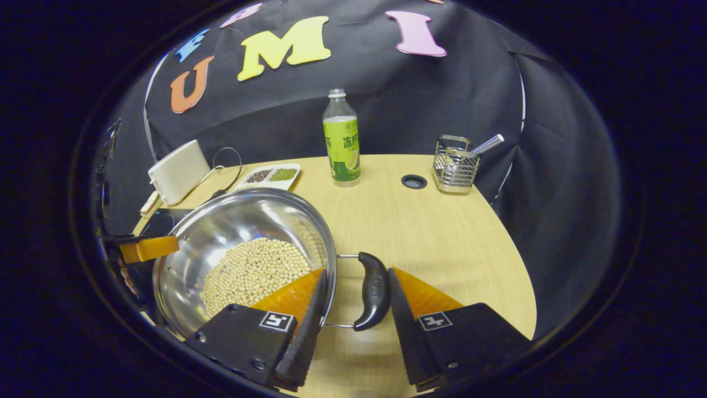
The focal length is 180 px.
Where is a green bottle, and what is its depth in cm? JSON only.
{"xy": [339, 118], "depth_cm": 27.0}
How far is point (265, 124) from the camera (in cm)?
51.5
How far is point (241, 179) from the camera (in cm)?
42.7
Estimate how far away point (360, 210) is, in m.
0.298
